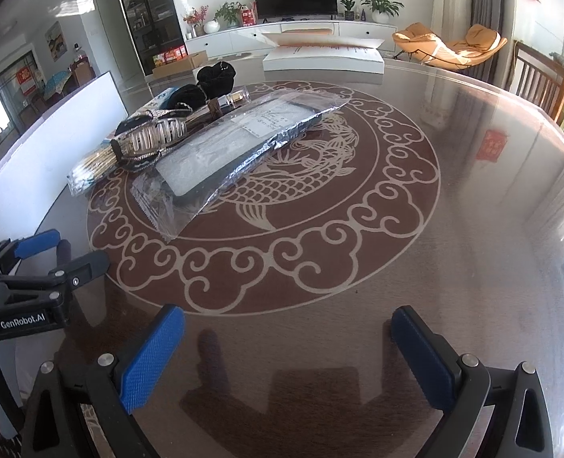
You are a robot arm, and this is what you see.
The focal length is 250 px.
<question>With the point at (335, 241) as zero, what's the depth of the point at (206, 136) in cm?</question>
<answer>about 7.5 cm</answer>
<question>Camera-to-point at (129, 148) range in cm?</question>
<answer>about 19.6 cm</answer>
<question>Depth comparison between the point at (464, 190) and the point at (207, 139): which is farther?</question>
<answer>the point at (207, 139)</answer>
